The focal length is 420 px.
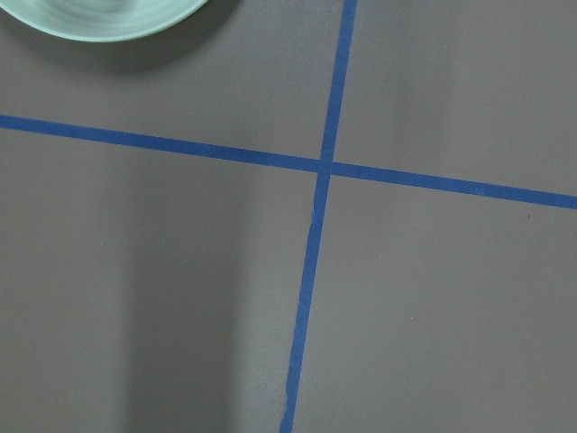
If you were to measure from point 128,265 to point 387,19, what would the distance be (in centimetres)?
28.1

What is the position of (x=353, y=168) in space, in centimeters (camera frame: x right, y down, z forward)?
(5.1, -3.7, 32.8)

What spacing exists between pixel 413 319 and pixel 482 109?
0.174 m

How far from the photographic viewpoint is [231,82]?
1.066 feet

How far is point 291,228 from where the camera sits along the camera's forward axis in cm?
33.0

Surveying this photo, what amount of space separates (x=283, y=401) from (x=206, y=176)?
192 mm

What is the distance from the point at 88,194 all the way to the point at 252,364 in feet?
0.621

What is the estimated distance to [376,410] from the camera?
0.337m

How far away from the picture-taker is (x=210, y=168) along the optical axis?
1.077 ft

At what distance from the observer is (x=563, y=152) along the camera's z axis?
1.070ft

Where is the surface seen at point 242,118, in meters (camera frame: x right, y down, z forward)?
(-0.036, -0.076, 0.326)

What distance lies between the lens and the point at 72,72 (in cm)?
32.5

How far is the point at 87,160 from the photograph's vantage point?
32.9cm

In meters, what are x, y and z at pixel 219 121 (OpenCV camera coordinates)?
(-0.054, -0.074, 0.327)

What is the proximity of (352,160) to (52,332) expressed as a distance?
0.278 m

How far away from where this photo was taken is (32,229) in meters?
0.332

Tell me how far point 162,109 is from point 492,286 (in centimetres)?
29.7

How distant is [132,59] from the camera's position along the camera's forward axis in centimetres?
32.5
